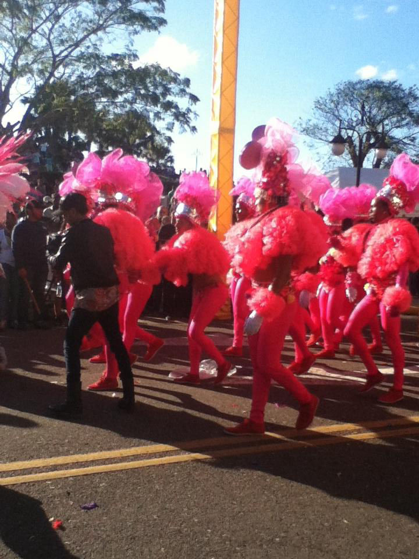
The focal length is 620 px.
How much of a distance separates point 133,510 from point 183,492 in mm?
378

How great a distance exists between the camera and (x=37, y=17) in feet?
73.0

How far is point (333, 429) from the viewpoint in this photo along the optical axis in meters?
5.02

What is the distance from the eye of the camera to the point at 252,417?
4777 millimetres

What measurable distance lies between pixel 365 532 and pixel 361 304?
9.97 ft

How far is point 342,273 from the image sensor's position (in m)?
7.97

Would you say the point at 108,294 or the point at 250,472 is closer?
the point at 250,472

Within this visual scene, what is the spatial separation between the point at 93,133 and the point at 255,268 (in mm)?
21039

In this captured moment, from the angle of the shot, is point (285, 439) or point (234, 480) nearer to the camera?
point (234, 480)

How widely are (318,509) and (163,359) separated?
4.28 metres

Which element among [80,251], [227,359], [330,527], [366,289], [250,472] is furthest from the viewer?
[227,359]

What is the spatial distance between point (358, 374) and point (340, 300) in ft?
3.60

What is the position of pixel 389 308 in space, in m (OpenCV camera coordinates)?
(1.62, 0.26, 5.57)

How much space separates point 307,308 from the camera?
1020 centimetres

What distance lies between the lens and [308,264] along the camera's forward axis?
4523mm

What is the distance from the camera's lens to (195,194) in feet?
21.1

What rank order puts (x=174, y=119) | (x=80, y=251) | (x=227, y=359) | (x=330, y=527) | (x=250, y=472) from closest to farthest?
(x=330, y=527) < (x=250, y=472) < (x=80, y=251) < (x=227, y=359) < (x=174, y=119)

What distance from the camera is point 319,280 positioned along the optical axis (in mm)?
8031

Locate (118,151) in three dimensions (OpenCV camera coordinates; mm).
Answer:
(-976, -1376, 6633)

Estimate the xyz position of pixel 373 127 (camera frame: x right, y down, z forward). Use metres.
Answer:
(11.40, -10.55, 42.91)

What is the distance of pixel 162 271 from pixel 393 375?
3.00 m

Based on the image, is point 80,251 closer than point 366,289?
Yes

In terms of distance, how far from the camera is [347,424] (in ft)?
17.0
